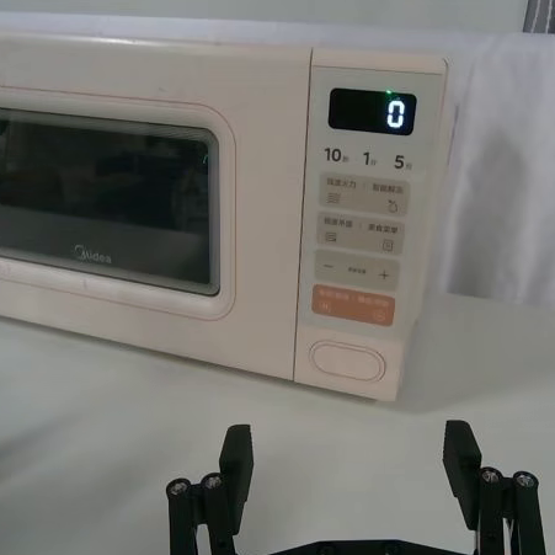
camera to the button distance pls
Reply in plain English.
0.358 m from the camera.
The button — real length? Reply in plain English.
Probably 0.057 m.
